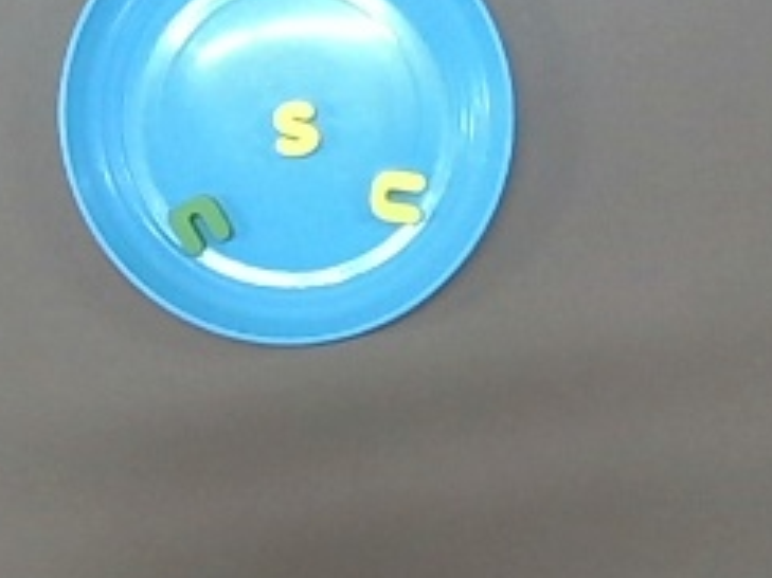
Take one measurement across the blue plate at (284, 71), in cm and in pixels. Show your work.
Actual size: about 19.7 cm
Edges: (61, 117), (513, 117)
Size in the image = 513 - 61 = 452 px
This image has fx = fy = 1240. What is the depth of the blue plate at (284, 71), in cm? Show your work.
Depth = focal length * actual size / size in the image = 1240 * 19.7 / 452 = 54.0 cm
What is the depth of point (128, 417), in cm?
57.3
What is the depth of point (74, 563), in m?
0.58
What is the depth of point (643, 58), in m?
0.55
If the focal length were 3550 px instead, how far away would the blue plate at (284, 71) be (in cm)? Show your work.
Depth = focal length * actual size / size in the image = 3550 * 19.7 / 452 = 154.7 cm
